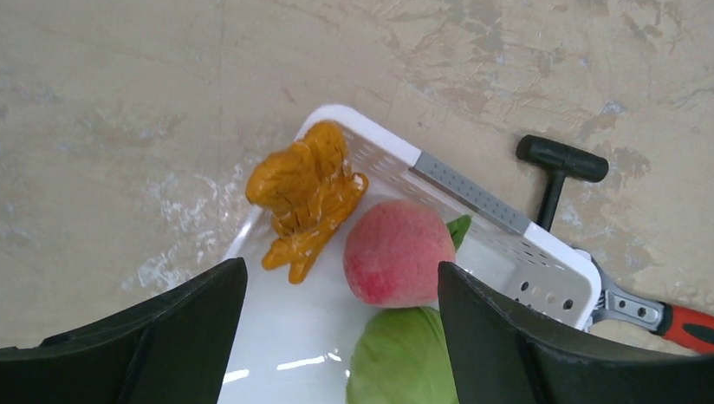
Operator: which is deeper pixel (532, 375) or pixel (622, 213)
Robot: pixel (622, 213)
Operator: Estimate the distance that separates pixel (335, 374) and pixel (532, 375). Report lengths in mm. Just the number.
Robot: 253
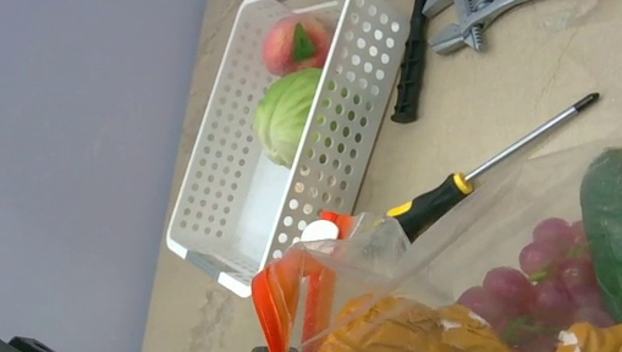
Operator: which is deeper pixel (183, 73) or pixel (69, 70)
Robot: pixel (183, 73)
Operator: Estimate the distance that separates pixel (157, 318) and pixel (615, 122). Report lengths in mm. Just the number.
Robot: 639
